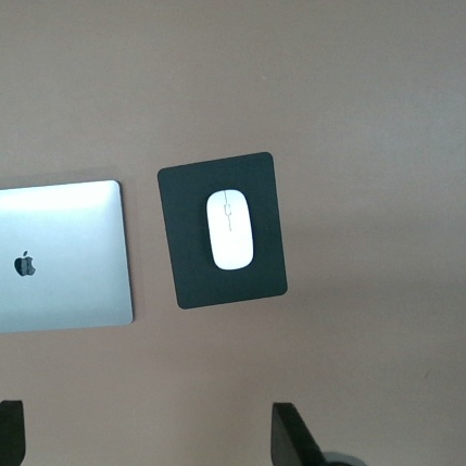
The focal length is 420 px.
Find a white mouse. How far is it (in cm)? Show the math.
Location: (227, 205)
Edges: (225, 191), (235, 268)
Span in the image = √((235 − 225)² + (268 − 191)²) = 78 px
True span ≈ 10.9 cm
Distance = focal length × true span ÷ span in the image = 420 × 10.9 ÷ 78 = 58.7 cm
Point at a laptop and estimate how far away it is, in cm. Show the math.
Location: (20, 260)
Edges: (15, 189), (28, 330)
Span in the image = √((28 − 15)² + (330 − 189)²) = 142 px
True span ≈ 21.0 cm
Distance = focal length × true span ÷ span in the image = 420 × 21.0 ÷ 142 = 62.1 cm
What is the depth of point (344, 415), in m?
0.663
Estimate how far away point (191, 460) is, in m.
0.682
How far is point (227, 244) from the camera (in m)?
0.587
